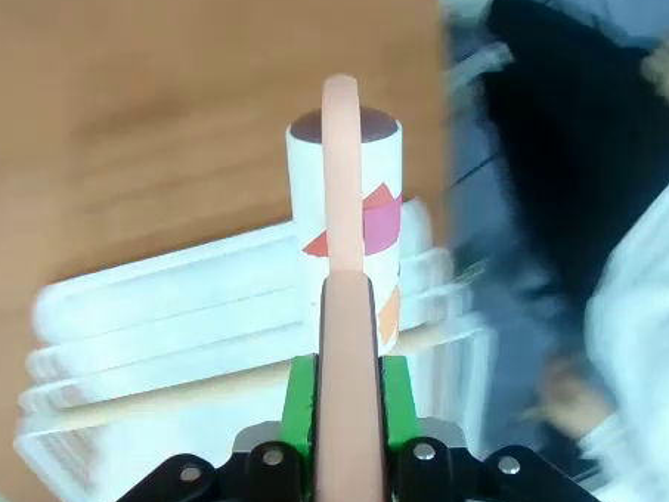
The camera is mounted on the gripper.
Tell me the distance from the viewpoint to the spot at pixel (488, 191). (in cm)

147.2 cm.

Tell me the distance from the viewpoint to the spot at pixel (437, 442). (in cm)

10.6 cm.

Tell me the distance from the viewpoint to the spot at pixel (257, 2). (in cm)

30.1 cm.

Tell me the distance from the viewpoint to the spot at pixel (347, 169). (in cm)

15.9 cm.

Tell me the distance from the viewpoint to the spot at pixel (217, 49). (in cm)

31.3 cm.

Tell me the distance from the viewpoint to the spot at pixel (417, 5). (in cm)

32.3 cm.

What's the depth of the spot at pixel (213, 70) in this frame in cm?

32.1 cm.

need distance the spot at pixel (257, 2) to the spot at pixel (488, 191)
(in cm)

126.7 cm.

